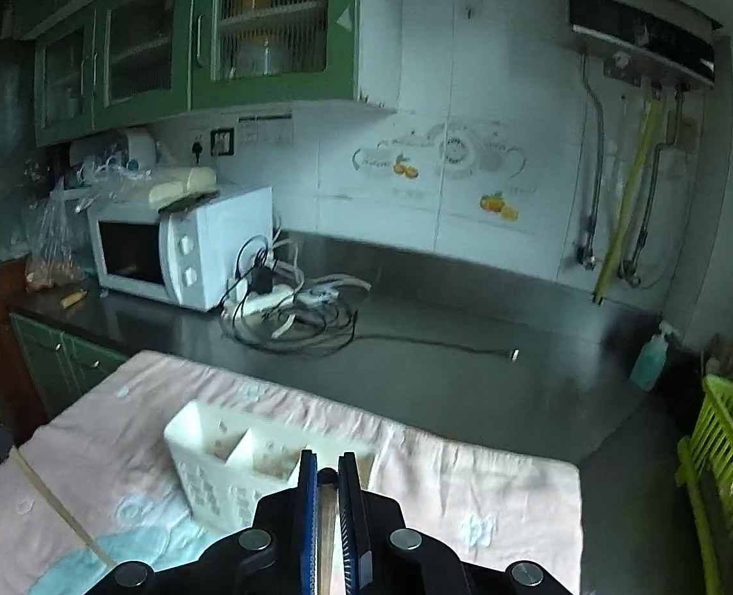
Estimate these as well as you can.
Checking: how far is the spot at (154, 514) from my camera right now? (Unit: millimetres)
Looks like 367 millimetres.
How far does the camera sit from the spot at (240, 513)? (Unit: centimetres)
Looks like 32 centimetres.
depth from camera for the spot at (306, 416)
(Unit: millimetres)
I'd estimate 564 millimetres.
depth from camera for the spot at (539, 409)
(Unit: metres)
Depth: 0.66 metres.
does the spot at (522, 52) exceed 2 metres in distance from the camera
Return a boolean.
false
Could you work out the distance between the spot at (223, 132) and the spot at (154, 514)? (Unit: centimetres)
They're about 104 centimetres apart.
